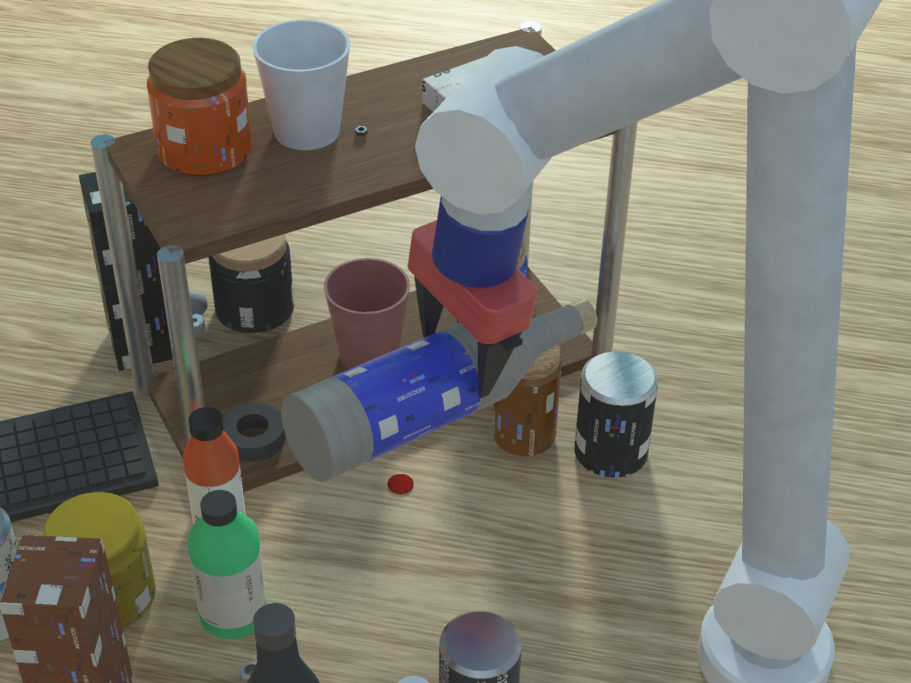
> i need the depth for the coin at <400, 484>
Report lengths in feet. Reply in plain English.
The coin at <400, 484> sits 4.9ft from the camera.
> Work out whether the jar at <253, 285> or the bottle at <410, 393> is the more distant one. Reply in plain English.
Between the jar at <253, 285> and the bottle at <410, 393>, the greater distance from the camera belongs to the jar.
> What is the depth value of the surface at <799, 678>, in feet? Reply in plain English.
From the lens, the surface at <799, 678> is about 4.3ft away.
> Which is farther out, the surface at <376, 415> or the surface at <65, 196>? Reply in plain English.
In terms of distance to the camera, between the surface at <376, 415> and the surface at <65, 196> the larger belongs to the surface at <65, 196>.
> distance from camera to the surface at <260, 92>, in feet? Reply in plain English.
The distance from the camera to the surface at <260, 92> is 6.6ft.
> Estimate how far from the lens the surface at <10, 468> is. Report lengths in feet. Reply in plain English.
The surface at <10, 468> lies at roughly 4.9ft from the camera.
